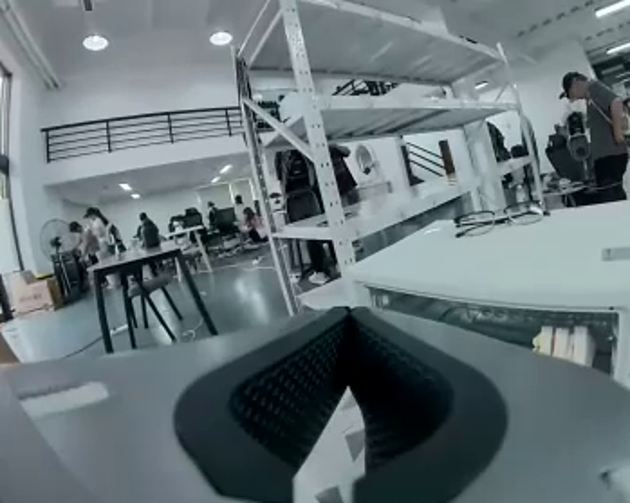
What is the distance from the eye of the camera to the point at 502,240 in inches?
12.09

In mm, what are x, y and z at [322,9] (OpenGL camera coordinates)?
(-4, 886, -759)

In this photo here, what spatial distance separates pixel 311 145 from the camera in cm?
77.0

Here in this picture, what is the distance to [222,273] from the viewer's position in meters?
4.308

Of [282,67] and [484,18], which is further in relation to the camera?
[484,18]

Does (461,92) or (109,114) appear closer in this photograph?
(461,92)

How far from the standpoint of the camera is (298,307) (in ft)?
4.643

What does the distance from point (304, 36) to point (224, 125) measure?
6.423m

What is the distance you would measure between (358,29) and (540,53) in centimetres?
518.8

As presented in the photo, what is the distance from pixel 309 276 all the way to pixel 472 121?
2.204m

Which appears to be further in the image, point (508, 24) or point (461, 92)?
point (508, 24)

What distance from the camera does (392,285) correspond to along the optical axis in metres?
0.353

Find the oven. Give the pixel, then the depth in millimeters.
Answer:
(576, 282), 171 millimeters

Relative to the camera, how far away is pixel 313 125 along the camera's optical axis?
0.754 m

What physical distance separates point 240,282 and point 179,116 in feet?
16.138

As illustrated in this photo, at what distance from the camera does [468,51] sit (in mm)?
1264

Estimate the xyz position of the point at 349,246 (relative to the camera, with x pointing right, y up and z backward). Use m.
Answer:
(0.103, 0.015, -0.831)

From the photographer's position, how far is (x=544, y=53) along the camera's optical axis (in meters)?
3.023
